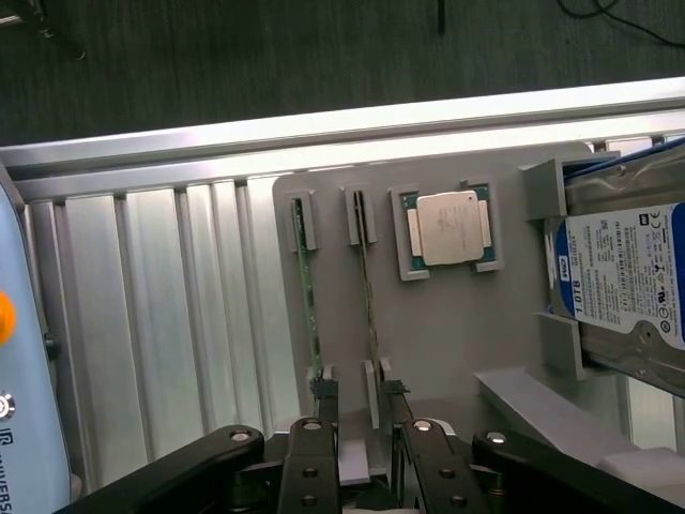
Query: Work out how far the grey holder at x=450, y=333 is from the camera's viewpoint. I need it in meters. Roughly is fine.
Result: 0.27 meters
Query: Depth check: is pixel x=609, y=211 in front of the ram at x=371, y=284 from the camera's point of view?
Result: yes
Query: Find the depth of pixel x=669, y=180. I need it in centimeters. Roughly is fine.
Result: 16 centimeters
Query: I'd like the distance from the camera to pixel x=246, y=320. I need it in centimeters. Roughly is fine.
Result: 28 centimeters
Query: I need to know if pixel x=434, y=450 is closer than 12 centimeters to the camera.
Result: yes
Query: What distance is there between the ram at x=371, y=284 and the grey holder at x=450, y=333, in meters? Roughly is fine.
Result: 0.06 meters
